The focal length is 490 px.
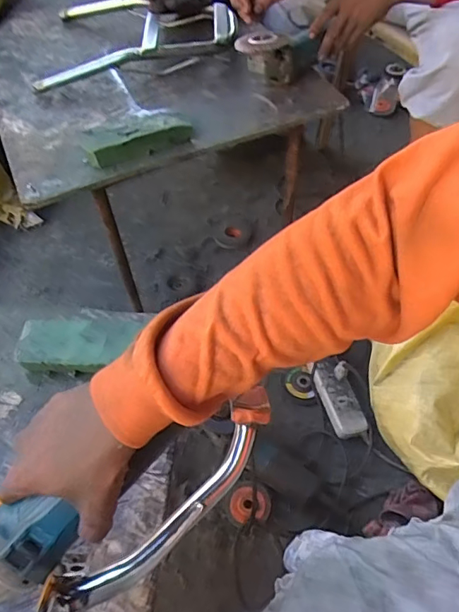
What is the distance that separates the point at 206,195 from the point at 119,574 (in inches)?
43.76

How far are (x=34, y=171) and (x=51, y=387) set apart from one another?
37.5 cm

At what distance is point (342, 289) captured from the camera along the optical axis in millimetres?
322

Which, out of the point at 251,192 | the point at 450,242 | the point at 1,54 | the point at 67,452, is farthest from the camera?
the point at 251,192

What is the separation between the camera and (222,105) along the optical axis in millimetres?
895

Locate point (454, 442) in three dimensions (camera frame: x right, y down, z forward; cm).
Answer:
(35.4, 21.6, 77.2)

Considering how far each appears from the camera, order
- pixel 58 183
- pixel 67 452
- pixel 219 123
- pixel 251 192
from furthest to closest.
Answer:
1. pixel 251 192
2. pixel 219 123
3. pixel 58 183
4. pixel 67 452

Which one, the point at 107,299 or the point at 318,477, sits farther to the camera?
the point at 107,299

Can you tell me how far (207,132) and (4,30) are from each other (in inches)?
22.43

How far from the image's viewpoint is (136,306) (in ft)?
3.344

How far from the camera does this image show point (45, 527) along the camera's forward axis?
38.7 cm

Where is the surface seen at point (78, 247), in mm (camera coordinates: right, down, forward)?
(-379, -147, 1251)

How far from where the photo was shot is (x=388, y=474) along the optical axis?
3.041 ft

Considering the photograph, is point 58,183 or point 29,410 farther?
point 58,183

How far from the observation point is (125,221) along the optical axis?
127.9 centimetres

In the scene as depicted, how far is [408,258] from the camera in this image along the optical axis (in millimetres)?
302

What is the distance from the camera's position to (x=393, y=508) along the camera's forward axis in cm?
83.6

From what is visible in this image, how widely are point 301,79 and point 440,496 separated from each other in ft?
2.464

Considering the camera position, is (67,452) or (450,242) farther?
(67,452)

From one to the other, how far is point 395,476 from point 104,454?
0.746 m

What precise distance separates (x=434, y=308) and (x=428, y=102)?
712 mm

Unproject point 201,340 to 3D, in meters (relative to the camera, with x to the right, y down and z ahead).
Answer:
(-0.019, 0.023, 0.332)

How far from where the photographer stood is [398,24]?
1.093 metres
